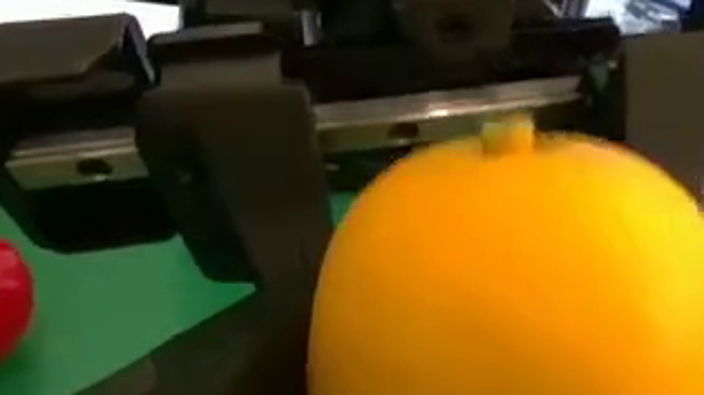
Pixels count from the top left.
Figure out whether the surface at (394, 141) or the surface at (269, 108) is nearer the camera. surface at (269, 108)
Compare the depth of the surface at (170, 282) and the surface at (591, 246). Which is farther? surface at (170, 282)
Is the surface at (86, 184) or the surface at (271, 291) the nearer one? surface at (271, 291)
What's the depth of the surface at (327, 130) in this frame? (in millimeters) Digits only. 148
